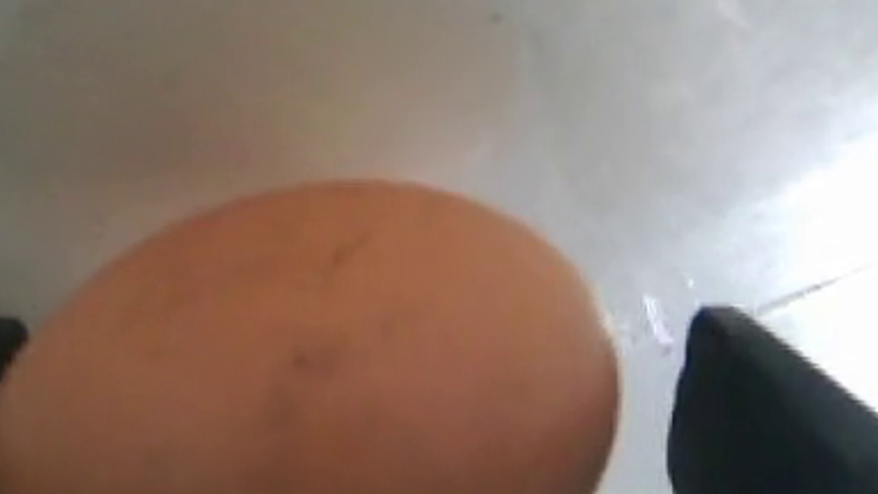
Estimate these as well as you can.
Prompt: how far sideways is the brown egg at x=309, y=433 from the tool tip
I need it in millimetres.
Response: Left 4 millimetres.

